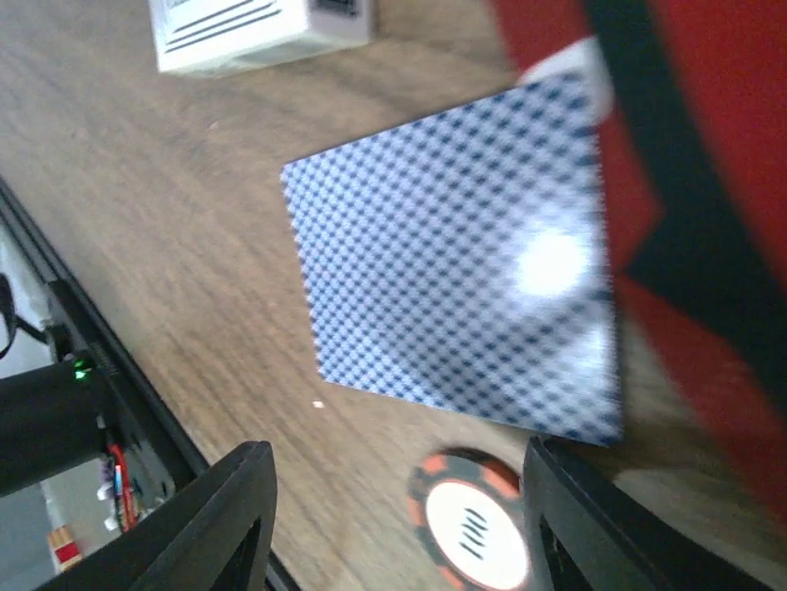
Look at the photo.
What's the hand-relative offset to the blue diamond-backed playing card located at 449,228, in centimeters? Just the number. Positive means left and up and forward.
[-1.0, 4.3, 2.3]
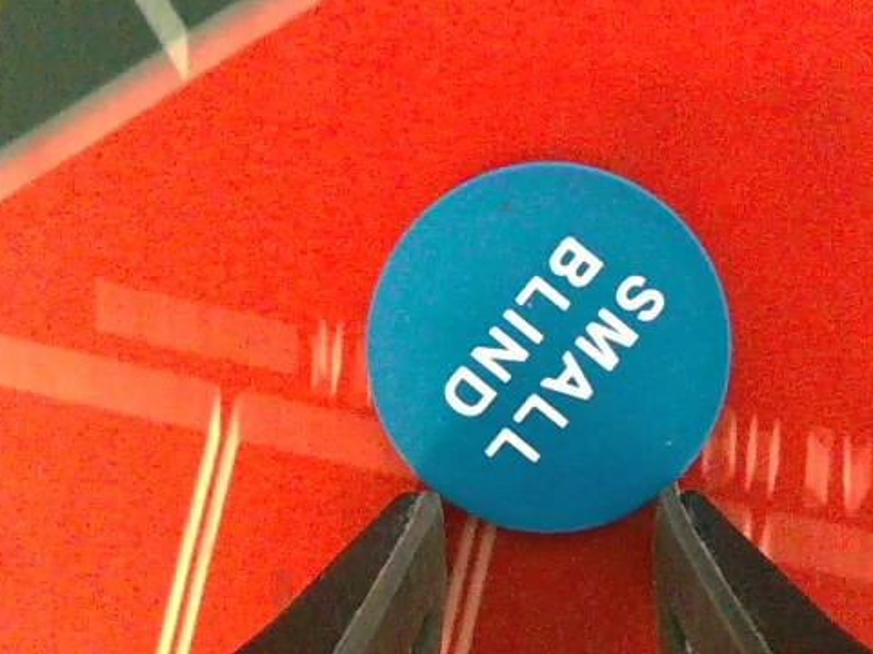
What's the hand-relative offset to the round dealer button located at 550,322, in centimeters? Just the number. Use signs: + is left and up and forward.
[0.0, 2.8, 0.8]
